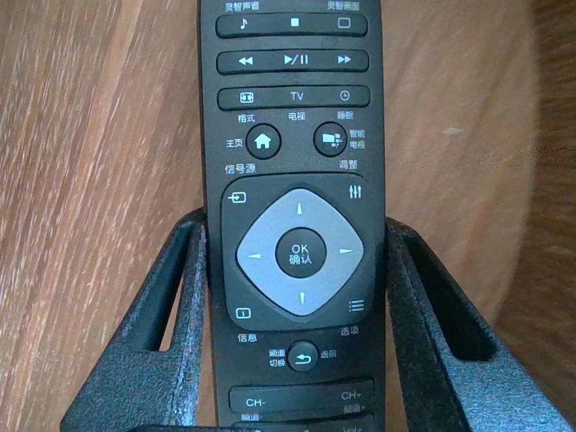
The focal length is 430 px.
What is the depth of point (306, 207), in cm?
10.0
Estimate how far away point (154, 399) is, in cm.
6.5
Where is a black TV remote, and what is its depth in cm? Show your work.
Pixel: (291, 61)
Edge pixels: (208, 236), (383, 232)
Size in pixels = √((383 − 208)² + (236 − 232)²) = 175 px
True size ≈ 4.2 cm
Depth = focal length × true size ÷ size in pixels = 430 × 4.2 ÷ 175 = 10.3 cm
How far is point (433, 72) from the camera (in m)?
0.15
